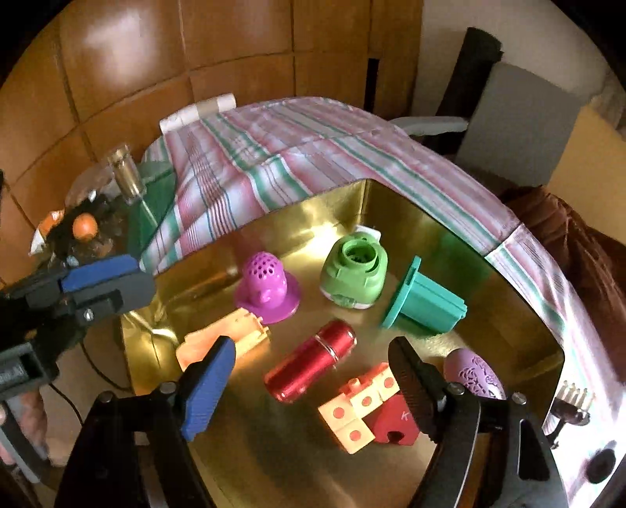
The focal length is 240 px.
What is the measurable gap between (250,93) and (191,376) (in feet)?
2.945

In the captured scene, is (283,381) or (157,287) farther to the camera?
(157,287)

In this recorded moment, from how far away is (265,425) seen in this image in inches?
5.77

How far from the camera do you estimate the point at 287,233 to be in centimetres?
22.6

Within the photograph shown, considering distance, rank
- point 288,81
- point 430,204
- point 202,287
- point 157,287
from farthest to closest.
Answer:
point 288,81
point 430,204
point 202,287
point 157,287

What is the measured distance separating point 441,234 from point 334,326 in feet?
0.427

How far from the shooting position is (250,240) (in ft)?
0.672

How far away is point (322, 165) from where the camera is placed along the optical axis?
0.345 metres

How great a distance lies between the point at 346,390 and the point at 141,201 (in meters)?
0.406

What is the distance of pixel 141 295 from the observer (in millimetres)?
96

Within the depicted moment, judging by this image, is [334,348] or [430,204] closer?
[334,348]

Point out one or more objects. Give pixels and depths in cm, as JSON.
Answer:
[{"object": "tray floor", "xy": [274, 449], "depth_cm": 13.6}, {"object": "red metallic cylinder", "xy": [311, 367], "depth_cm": 14.5}, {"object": "red notched block", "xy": [393, 424], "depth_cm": 13.1}]

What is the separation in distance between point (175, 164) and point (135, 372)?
0.407 metres

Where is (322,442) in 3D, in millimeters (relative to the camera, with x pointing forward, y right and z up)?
(139, 8, -119)

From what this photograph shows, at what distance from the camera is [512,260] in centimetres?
23.1

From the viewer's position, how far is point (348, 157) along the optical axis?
36.2 cm

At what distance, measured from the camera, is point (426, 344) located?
0.179 metres

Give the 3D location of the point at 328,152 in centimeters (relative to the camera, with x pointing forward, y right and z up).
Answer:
(37.1, 2.8, 20.4)
